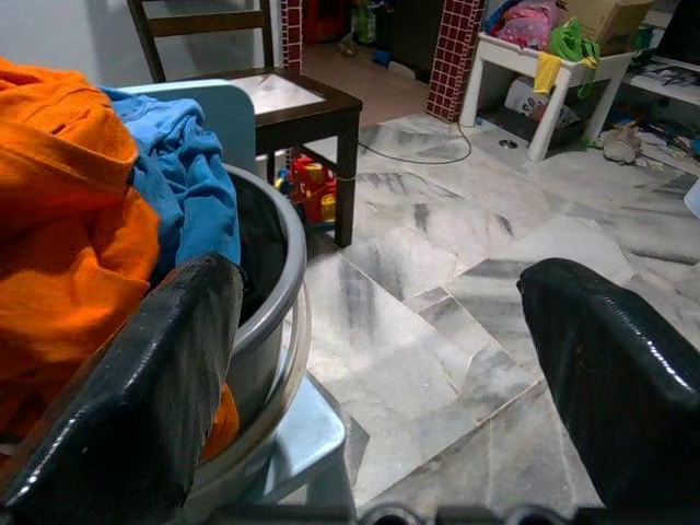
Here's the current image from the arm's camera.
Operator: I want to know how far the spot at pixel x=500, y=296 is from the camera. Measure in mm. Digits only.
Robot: 1186
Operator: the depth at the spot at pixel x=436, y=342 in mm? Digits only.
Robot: 1052
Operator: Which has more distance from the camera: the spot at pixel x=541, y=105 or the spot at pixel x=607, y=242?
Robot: spot at pixel x=541, y=105
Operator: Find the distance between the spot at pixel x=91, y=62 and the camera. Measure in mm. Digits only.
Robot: 1128
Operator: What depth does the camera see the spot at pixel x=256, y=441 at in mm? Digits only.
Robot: 377
